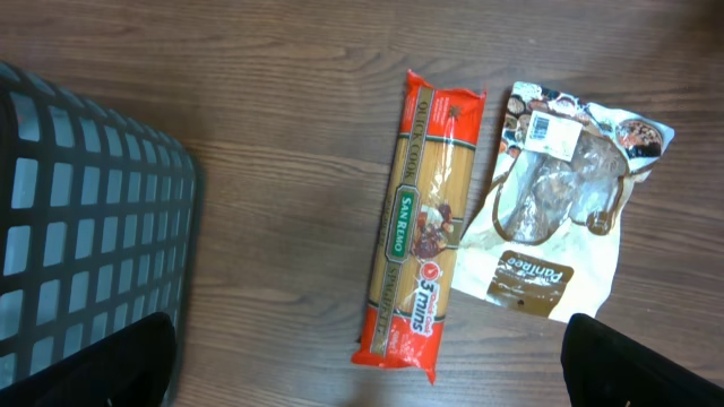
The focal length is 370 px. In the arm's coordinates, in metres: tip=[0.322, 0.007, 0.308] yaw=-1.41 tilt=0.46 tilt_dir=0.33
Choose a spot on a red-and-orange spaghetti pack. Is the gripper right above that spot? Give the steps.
Red-and-orange spaghetti pack: pixel (421, 227)
Where the gripper would land: (386, 237)
Offset right in the image ≈ 0.035 m
Offset up in the image ≈ 0.011 m
Image right, in the arm's axes = (cos(yaw), sin(yaw)) = (cos(-1.41), sin(-1.41)) = (0.160, -0.987)
Image up, in the arm's axes = (-sin(yaw), cos(yaw)) = (0.987, 0.160)
Move = offset right × image right + offset up × image up = 0.035 × (0.160, -0.987) + 0.011 × (0.987, 0.160) = (0.016, -0.033) m
New position = tip + move = (0.322, 0.007) + (0.016, -0.033) = (0.338, -0.026) m
Length of the move = √(0.016² + (-0.033)²) = 0.037 m
Lined up (within 0.02 m)? 0.037 ≥ 0.02, so no
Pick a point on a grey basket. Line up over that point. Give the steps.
Grey basket: pixel (98, 180)
Where the gripper would land: (386, 237)
Offset right in the image ≈ -0.191 m
Offset up in the image ≈ 0.049 m
Image right, in the arm's axes = (cos(yaw), sin(yaw)) = (cos(-1.41), sin(-1.41)) = (0.160, -0.987)
Image up, in the arm's axes = (-sin(yaw), cos(yaw)) = (0.987, 0.160)
Move = offset right × image right + offset up × image up = -0.191 × (0.160, -0.987) + 0.049 × (0.987, 0.160) = (0.018, 0.196) m
New position = tip + move = (0.322, 0.007) + (0.018, 0.196) = (0.340, 0.203) m
Length of the move = √(0.018² + 0.196²) = 0.197 m
Lined up before the move (within 0.02 m)? 0.197 ≥ 0.02, so no
